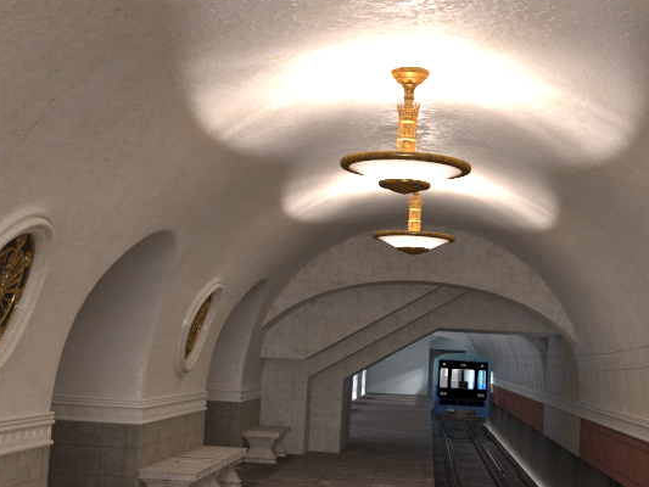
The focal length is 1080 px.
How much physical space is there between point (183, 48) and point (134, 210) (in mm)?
2369

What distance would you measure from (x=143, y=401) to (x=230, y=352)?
5.99m

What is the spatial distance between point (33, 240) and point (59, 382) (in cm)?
446

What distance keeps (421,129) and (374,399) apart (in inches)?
1418

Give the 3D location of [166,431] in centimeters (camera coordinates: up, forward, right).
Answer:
(-216, 1244, -181)

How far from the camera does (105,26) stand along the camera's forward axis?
231 inches

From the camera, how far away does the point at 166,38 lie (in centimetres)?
644

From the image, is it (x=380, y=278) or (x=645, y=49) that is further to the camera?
(x=380, y=278)

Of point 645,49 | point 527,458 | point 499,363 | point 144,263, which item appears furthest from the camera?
point 499,363

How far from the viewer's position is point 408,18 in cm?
708

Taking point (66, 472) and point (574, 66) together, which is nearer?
point (574, 66)

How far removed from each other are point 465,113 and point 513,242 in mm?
7111

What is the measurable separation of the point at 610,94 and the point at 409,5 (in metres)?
1.59

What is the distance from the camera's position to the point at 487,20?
6879 mm

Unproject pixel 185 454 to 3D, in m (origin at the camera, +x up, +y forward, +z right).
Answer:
(-2.55, 13.09, -1.67)

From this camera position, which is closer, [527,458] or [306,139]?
[306,139]

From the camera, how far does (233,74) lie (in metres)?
7.58

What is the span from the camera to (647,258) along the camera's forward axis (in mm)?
10295

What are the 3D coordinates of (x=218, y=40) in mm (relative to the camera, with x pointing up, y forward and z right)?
(1273, 6851, -663)

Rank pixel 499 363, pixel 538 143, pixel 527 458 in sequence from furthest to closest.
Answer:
pixel 499 363, pixel 527 458, pixel 538 143

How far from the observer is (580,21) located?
6.35 m

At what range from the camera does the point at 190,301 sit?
12.4 metres

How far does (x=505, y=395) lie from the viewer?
35426 mm
